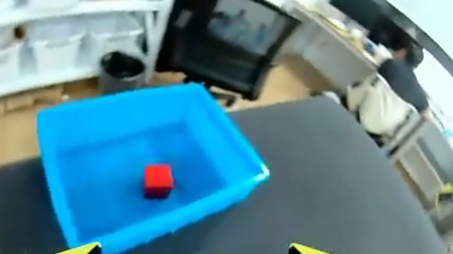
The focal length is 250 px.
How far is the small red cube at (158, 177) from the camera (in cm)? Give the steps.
Physical size ≈ 4.0 cm
Edge pixels: (158, 165), (158, 199)
Size in the image = 199 - 165 = 34 px
Distance = focal length · physical size / size in the image = 250 · 4.0 / 34 = 29.4 cm
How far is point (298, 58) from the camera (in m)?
2.890
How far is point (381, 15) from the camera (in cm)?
186.6
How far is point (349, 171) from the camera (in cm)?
47.6
